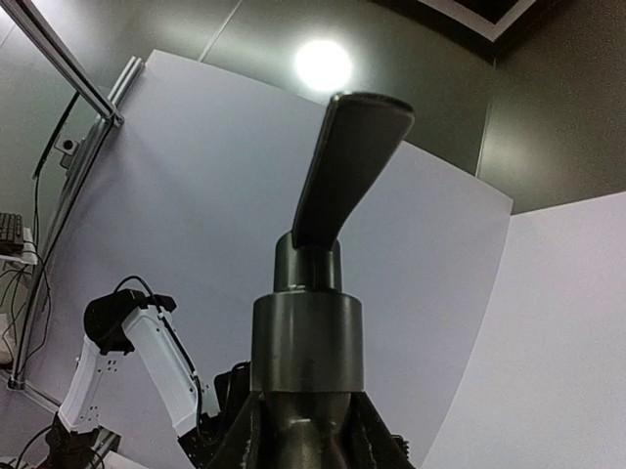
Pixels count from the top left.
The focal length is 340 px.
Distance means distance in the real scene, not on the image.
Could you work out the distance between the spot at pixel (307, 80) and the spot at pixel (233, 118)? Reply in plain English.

That's roughly 52.2 cm.

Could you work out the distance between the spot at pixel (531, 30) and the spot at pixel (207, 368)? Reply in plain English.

That's roughly 164.1 cm.

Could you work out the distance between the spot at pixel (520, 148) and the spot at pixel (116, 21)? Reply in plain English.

That's roughly 162.7 cm.

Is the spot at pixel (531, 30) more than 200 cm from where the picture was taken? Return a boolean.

false

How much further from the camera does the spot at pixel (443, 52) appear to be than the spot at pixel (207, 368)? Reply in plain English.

I'd say 56.6 cm.

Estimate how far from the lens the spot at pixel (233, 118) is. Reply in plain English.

The camera is 73.8 cm from the spot at pixel (233, 118).

